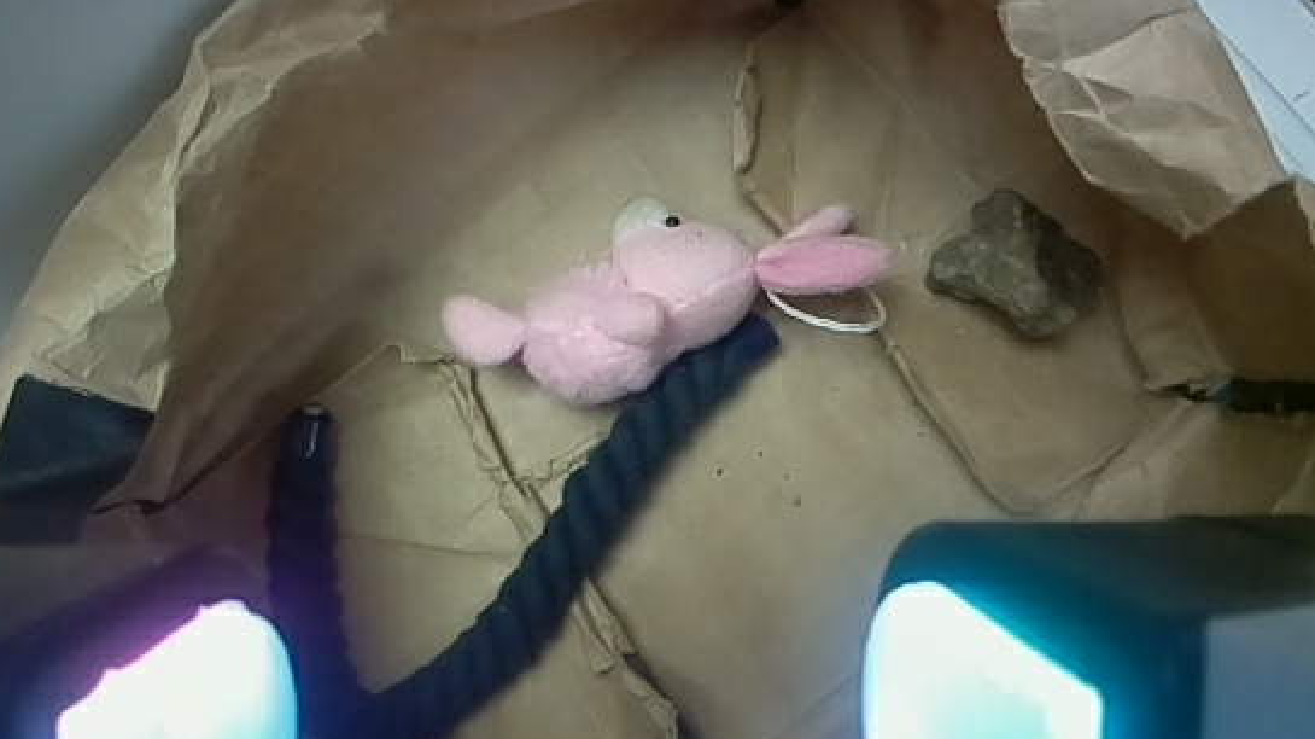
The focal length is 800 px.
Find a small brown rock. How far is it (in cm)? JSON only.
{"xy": [1017, 259], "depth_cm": 18.8}
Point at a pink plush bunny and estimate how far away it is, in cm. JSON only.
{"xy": [628, 310], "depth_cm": 18.7}
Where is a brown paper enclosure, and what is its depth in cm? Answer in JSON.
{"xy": [423, 42], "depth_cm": 19.7}
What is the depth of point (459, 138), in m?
0.226
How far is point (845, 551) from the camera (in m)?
0.209
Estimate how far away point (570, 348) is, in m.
0.192
